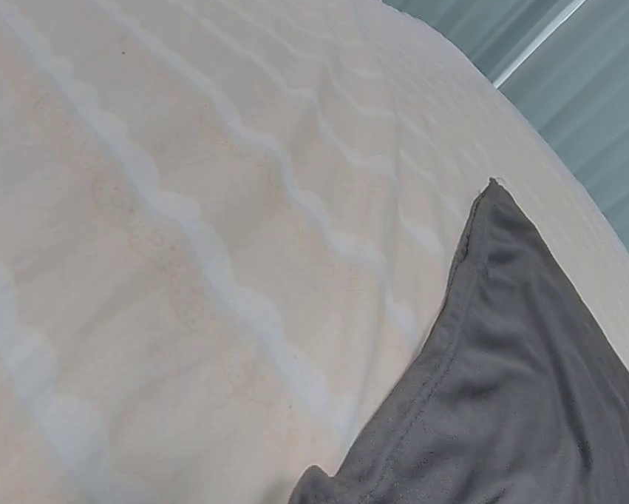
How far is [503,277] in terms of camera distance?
0.289 metres

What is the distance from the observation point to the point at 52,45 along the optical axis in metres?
0.185

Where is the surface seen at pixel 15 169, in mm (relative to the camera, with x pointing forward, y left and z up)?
(126, 112, 39)

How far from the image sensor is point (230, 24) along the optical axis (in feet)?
1.079

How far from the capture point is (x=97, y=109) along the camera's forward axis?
169 millimetres

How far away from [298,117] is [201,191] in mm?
120

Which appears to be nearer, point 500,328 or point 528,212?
point 500,328

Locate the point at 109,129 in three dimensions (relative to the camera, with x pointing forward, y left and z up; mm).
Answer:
(164, 91, 60)

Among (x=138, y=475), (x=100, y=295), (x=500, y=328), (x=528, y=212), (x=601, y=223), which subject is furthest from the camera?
(x=601, y=223)

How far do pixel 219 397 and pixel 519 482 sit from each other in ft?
0.516

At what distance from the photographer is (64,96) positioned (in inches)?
6.44

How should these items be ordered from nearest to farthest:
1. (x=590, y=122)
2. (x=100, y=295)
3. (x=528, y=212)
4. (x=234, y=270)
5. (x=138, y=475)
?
(x=138, y=475)
(x=100, y=295)
(x=234, y=270)
(x=528, y=212)
(x=590, y=122)

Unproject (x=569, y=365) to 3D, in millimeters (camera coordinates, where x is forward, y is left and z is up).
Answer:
(262, -199, -76)

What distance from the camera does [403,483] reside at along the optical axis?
12.5cm

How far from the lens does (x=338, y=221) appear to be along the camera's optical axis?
21.3 centimetres

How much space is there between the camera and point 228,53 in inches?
11.02

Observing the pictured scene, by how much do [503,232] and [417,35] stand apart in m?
0.763

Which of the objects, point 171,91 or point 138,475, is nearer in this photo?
point 138,475

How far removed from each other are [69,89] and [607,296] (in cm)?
70.1

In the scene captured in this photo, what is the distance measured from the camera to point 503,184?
1.580ft

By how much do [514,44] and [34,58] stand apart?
5.561 ft

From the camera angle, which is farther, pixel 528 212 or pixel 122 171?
pixel 528 212

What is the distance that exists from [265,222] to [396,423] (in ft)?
0.347
